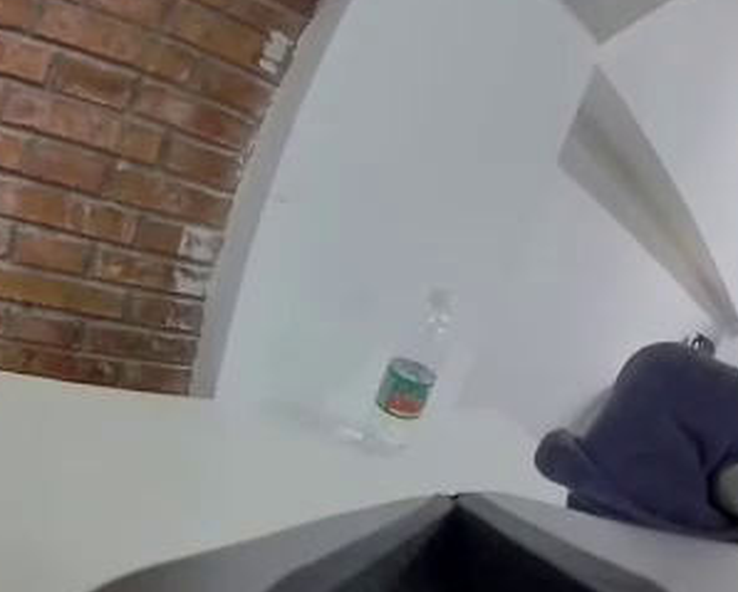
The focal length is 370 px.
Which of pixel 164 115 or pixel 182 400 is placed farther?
pixel 164 115

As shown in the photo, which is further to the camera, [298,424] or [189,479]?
[298,424]

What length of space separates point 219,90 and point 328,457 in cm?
50.3

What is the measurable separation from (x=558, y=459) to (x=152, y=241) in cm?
56.8

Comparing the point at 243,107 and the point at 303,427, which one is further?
the point at 243,107

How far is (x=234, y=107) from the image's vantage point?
0.504 m

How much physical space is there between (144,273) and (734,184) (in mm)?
1969

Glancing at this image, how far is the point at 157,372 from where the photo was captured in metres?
0.579

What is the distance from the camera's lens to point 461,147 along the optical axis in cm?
47.6

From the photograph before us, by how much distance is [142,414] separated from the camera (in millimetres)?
364

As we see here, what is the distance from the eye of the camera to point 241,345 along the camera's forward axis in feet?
1.443

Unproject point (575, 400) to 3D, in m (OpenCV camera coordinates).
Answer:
(0.810, 0.414, 1.296)

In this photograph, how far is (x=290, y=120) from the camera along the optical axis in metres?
0.396

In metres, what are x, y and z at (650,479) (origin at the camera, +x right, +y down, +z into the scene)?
(0.103, 0.070, 0.106)

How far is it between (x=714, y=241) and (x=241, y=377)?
1829mm

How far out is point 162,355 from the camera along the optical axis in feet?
1.886

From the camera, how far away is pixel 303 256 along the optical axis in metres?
0.438
